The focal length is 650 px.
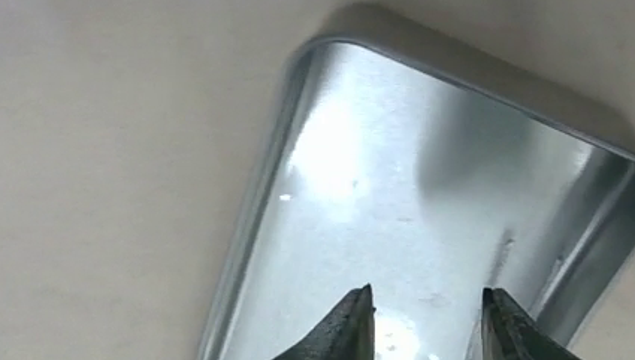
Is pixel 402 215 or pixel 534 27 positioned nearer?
pixel 534 27

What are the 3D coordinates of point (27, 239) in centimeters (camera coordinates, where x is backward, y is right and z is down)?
(-21.7, -8.8, 1.9)

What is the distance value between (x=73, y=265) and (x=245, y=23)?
0.101 metres

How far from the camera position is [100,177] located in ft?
0.652

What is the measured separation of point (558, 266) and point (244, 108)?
95 millimetres

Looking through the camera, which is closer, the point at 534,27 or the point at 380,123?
the point at 534,27

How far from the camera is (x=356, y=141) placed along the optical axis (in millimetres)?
172

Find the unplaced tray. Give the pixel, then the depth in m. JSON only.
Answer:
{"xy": [401, 166], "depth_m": 0.172}

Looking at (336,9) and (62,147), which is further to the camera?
(62,147)

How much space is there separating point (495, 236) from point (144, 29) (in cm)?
10.5

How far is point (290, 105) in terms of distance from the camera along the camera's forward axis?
17.0cm

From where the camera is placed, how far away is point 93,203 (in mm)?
204

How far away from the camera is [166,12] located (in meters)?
0.171

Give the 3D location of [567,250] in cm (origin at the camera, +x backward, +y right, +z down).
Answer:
(-16.9, 6.9, 1.9)

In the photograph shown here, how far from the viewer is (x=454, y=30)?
0.500ft

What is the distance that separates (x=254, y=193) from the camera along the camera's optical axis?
187 millimetres

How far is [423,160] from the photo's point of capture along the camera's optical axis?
0.556 feet

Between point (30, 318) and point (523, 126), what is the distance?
0.577 ft
